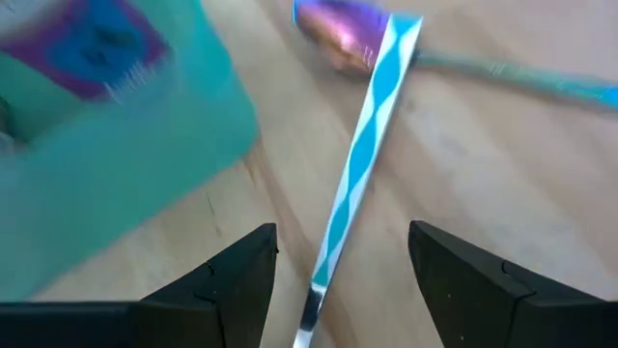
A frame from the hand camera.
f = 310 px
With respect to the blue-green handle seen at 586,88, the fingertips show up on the left side of the frame.
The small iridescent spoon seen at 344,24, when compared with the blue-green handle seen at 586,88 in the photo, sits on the left.
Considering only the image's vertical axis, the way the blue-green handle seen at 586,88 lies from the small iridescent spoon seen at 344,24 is down.
